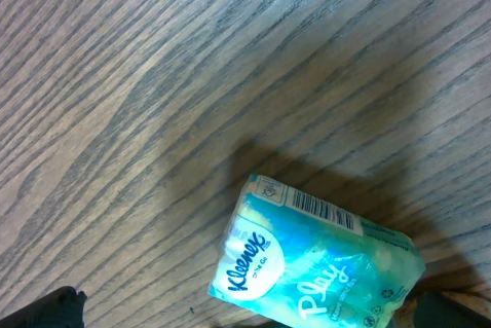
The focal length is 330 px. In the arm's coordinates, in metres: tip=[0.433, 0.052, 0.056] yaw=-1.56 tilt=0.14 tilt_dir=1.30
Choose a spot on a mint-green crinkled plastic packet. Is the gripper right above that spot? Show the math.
Mint-green crinkled plastic packet: pixel (317, 268)
Spot straight below the gripper: (269, 241)
Offset right in the image ~ 0.019 m
Offset up in the image ~ -0.010 m
Image right, in the arm's axes = (cos(yaw), sin(yaw)) = (cos(-1.56), sin(-1.56)) = (0.011, -1.000)
Image up, in the arm's axes = (-sin(yaw), cos(yaw)) = (1.000, 0.011)
Move = offset right * image right + offset up * image up = 0.019 * (0.011, -1.000) + (-0.010) * (1.000, 0.011) = (-0.010, -0.019) m
New position = tip + move = (0.433, 0.052) + (-0.010, -0.019) = (0.423, 0.033) m
Distance to move = sqrt((-0.010)**2 + (-0.019)**2) = 0.021 m
Lined up (within 0.02 m)? 0.021 >= 0.02, so no
